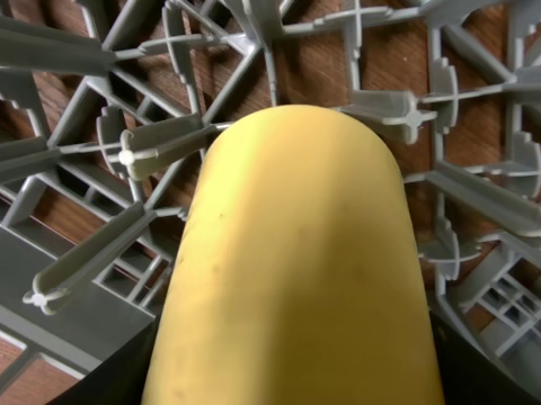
Prompt: Quick one: depth of the small yellow cup seen at (299, 259) in mm?
Response: 68mm

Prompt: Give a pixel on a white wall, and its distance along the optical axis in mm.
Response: No white wall in view, so I can't say.

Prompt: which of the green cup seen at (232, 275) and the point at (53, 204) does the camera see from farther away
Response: This photo doesn't show any green cup.

